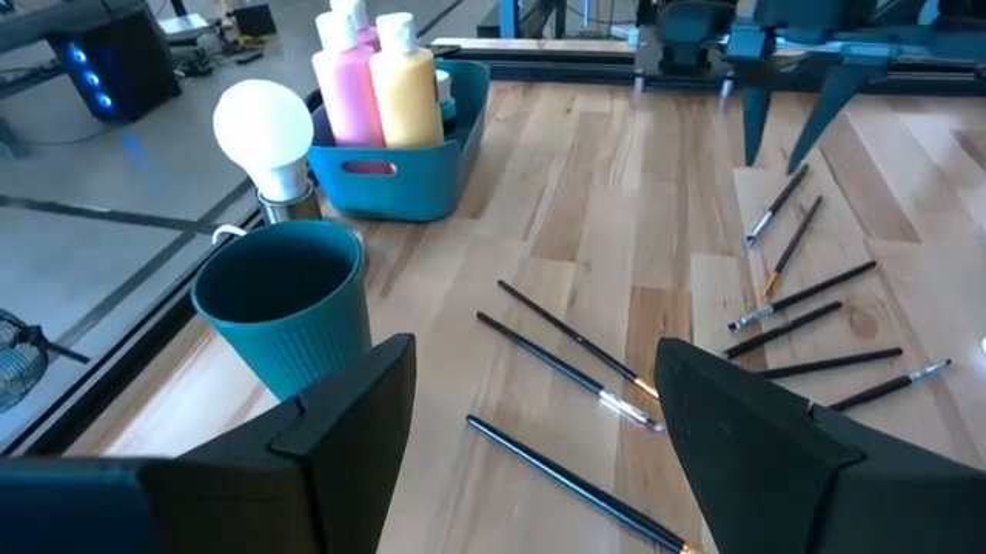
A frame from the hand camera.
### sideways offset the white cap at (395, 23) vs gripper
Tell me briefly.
Something like 8.4 cm left.

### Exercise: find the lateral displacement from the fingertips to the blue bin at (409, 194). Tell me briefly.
8.5 cm left, approximately.

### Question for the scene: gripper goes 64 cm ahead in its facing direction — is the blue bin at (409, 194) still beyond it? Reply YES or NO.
NO

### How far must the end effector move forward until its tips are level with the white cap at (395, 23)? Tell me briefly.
Approximately 30.4 cm.

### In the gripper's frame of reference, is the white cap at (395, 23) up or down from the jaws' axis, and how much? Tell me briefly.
It's 10.8 cm up.

